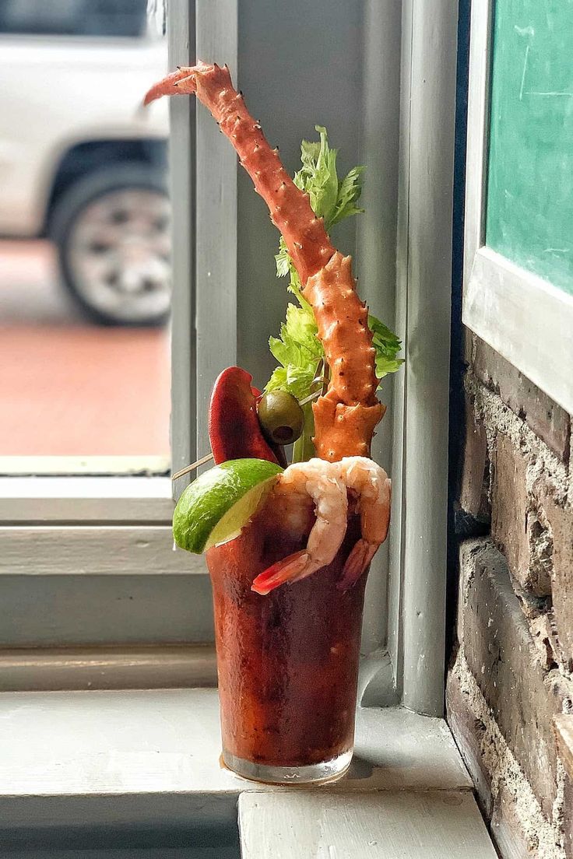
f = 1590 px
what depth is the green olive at about 79.4cm
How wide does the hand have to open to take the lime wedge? about 3.1cm
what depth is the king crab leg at about 81.6cm
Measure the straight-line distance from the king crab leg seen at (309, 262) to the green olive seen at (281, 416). about 8.4cm
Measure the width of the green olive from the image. about 2.2cm
